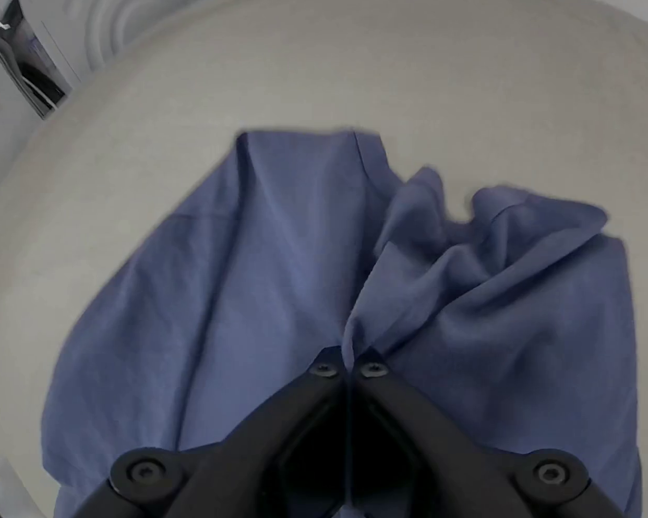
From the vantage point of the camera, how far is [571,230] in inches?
4.62

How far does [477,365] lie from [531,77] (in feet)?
0.802

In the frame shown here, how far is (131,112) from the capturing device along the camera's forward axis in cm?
29.0

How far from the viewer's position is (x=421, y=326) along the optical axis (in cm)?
12.8

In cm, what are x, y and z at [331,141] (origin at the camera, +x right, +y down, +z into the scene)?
(0.4, -7.4, 17.7)

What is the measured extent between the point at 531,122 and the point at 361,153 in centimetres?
13.1

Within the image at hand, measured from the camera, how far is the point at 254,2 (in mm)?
403

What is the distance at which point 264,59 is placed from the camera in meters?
0.265

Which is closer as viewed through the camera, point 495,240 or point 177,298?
point 495,240

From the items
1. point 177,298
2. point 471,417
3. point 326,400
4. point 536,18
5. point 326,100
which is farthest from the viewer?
point 536,18

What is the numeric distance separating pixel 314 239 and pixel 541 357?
0.127 m

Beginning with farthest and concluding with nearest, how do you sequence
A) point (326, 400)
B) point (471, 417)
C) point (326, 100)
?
1. point (326, 100)
2. point (471, 417)
3. point (326, 400)

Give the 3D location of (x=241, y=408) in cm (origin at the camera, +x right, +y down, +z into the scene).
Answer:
(-4.2, 7.6, 13.5)

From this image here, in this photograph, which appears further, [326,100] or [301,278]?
[326,100]

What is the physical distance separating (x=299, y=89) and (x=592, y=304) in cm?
26.1

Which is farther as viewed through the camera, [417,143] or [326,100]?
[326,100]

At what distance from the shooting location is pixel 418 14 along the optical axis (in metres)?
0.262

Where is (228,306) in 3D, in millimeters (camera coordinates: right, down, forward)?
(-53, 27, 158)

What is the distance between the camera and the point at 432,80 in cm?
19.9

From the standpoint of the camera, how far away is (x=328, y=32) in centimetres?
27.0

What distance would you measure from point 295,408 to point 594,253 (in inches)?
6.29

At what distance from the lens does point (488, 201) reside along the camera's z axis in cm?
13.9

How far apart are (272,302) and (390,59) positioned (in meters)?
0.231
